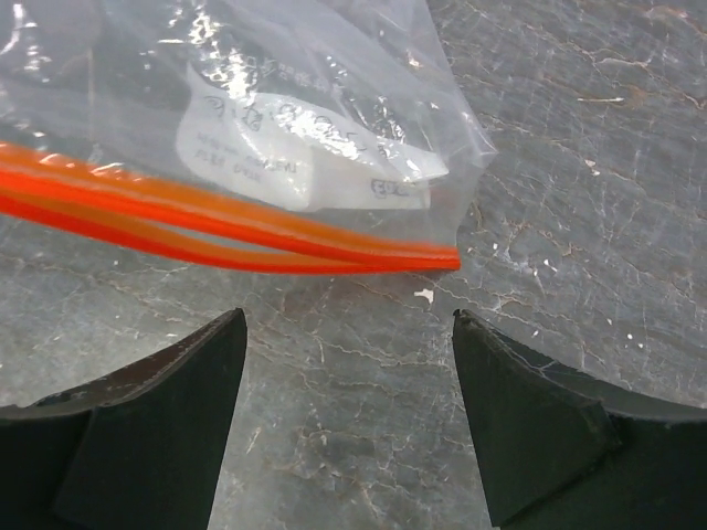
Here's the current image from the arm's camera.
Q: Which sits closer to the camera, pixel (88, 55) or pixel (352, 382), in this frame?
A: pixel (352, 382)
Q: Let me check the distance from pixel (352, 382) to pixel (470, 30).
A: 25.1 centimetres
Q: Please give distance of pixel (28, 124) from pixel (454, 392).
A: 27.6 centimetres
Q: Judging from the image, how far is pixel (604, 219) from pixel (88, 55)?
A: 32.7 centimetres
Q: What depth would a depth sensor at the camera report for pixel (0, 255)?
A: 22.1 centimetres
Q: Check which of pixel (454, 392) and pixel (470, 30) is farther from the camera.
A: pixel (470, 30)
